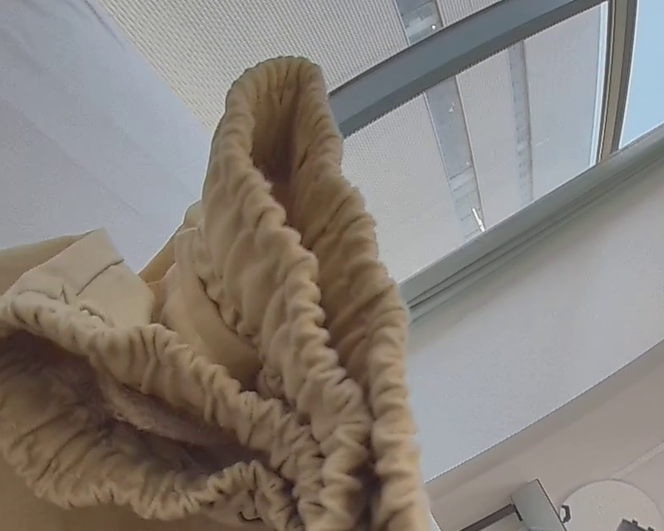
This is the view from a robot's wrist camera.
Can you tell how far the surface at 596,504 is from the camera? -> 198 centimetres
Looking at this photo, what's the depth of the surface at 580,433? -> 213 centimetres
Depth check: is the surface at 116,4 in front of the surface at 491,391 from the camera's point of view? Yes or no? -> yes
Of the surface at 460,117 and the surface at 643,170, which is a longer way from the camera? -> the surface at 643,170
How far into the scene is the surface at 430,289, counting from the camera? -> 195 centimetres
